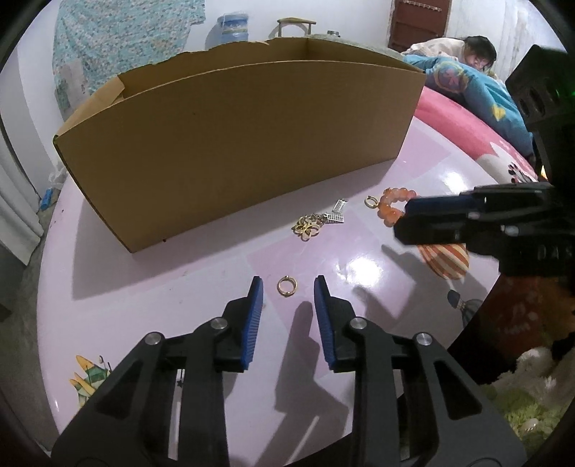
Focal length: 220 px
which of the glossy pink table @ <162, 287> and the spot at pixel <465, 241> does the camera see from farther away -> The glossy pink table @ <162, 287>.
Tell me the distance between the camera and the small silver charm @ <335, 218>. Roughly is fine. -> 17 cm.
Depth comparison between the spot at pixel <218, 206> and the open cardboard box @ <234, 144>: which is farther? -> The spot at pixel <218, 206>.
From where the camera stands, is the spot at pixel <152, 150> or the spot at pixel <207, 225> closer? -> The spot at pixel <152, 150>.
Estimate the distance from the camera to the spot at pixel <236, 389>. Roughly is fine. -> 10 cm.
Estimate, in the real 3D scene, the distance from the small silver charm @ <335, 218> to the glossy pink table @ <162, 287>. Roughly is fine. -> 14 cm.
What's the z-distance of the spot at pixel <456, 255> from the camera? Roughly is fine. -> 15 cm.
